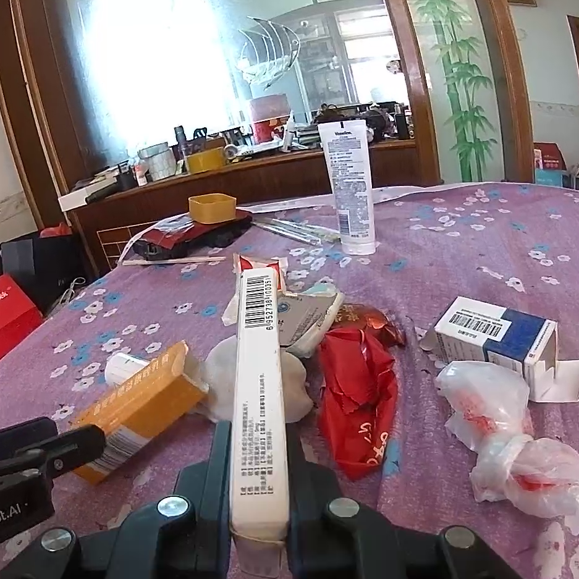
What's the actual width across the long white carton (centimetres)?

It measures about 1.4 centimetres.

